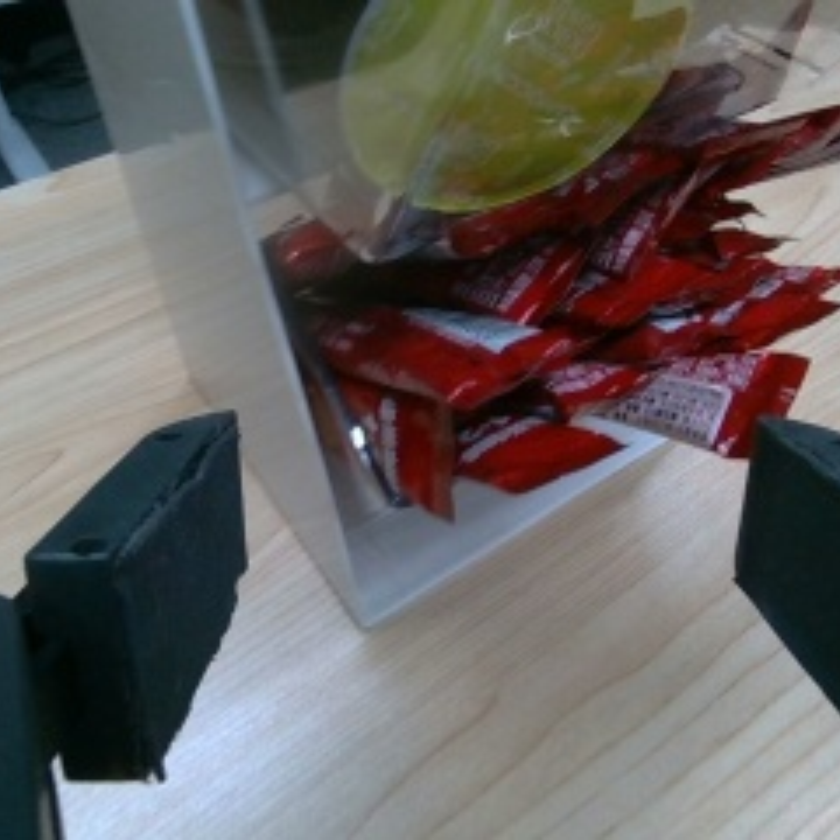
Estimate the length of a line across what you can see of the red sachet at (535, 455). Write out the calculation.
True size ~ 2.8 cm
Edge pixels: (460, 455), (603, 455)
Apparent size = 603 - 460 = 143 px
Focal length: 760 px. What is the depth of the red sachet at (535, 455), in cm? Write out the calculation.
Depth = focal length * true size / apparent size = 760 * 2.8 / 143 = 14.9 cm
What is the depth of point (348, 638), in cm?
22.2
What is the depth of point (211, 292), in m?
0.195
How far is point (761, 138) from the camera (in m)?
0.150
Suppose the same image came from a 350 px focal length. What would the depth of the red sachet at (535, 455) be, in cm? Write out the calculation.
Depth = focal length * true size / apparent size = 350 * 2.8 / 143 = 6.9 cm
